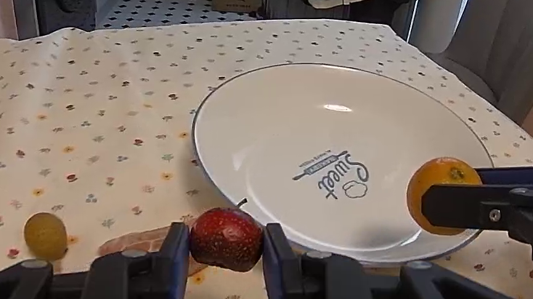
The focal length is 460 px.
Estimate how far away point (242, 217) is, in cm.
14.8
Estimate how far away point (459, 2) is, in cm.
117.0
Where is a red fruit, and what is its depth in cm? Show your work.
Location: (227, 237)
Endpoints: (221, 266), (233, 208)
Size in pixels = √((233 − 221)² + (266 − 208)²) = 59 px
Physical size ≈ 1.9 cm
Distance from the camera = focal length × physical size / size in pixels = 460 × 1.9 / 59 = 14.8 cm
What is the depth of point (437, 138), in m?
0.323
